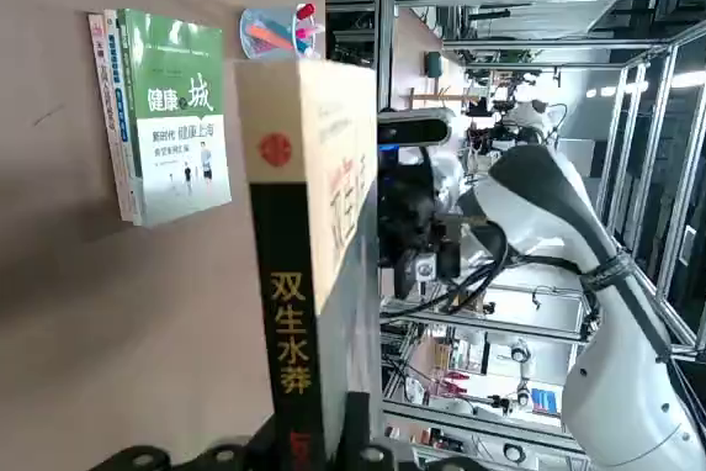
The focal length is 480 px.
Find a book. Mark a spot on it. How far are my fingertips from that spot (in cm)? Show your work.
Where the fingertips would meet: pixel (326, 417), depth ≈ 15.6 cm
Book: pixel (99, 38), depth ≈ 51.2 cm
Forward = object depth − fingertip depth = 51.2 − 15.6 = 35.6 cm
Right of the fingertips ≈ -26.5 cm
Down from the fingertips ≈ -29.2 cm
Distance = √(forward² + right² + down²) = √(35.6² + (-26.5)² + (-29.2)²) = 53.1 cm
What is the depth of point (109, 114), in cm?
54.0
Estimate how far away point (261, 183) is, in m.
0.08
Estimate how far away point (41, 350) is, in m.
0.50
